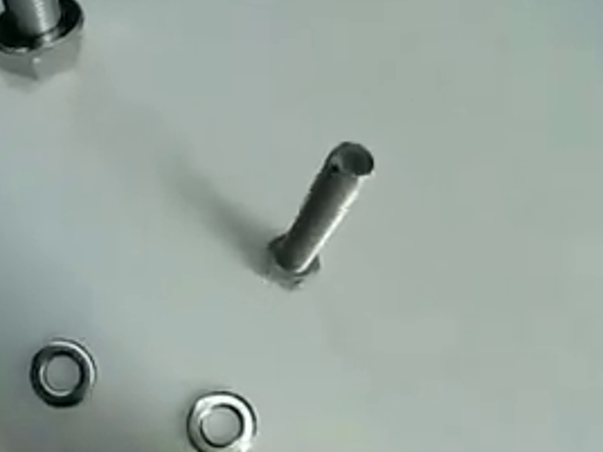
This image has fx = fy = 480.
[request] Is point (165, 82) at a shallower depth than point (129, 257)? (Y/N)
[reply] N
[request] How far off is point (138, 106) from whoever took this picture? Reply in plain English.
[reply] The depth is 6.3 inches.
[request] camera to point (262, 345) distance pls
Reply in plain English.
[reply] Its depth is about 5.3 inches.
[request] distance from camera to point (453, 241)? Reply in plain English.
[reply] Point (453, 241) sits about 6.6 inches away.
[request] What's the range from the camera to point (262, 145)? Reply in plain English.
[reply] The camera is 6.5 inches from point (262, 145).
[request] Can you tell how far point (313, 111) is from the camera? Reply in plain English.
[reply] Somewhere near 7.0 inches.
